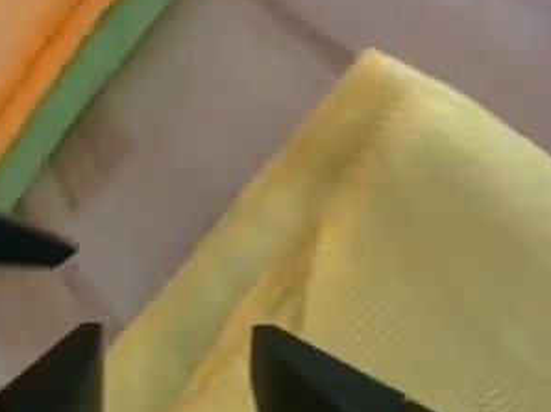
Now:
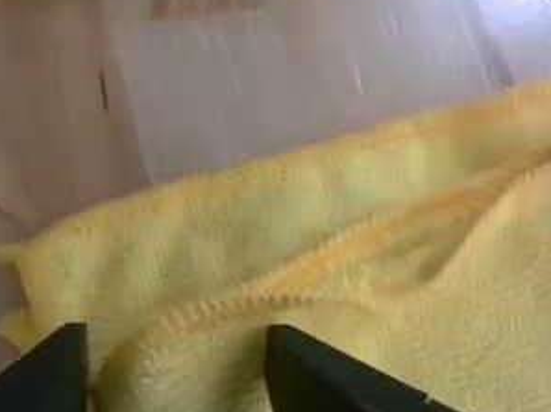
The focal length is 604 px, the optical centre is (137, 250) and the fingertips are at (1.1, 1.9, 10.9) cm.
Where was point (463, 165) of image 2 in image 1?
[322, 178]
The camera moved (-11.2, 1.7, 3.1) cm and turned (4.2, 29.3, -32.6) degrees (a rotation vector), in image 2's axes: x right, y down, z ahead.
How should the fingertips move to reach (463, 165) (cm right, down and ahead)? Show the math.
Match in image 1: (322, 178)
Lens distortion: small
Without the rotation = (322, 178) rotated by (-4.2, -29.3, 32.6) degrees = (19, 244)
Disparity in x = 19 − 463 = -444 px
Pixels from centre = 19 − 137 = -118 px
Depth = (focal length × move right − pixels from centre × move ahead) / disparity = (604 × (-11.2) − (-118) × 3.1) / (-444) = (-6764.8 − (-365.8)) / (-444) = -6399 / (-444) = 14.4 cm
Right of the camera = (x − centre x) × depth / focal length = (463 − 137) × 14.4 / 604 = 7.8 cm
Down from the camera = (y − centre y) × depth / focal length = (165 − 250) × 14.4 / 604 = -2.0 cm
From the fingertips = (right, down, depth) − fingertips = (7.8, -2.0, 14.4) − (1.1, 1.9, 10.9) = (6.7, -3.9, 3.5) cm
Between the fingers? no
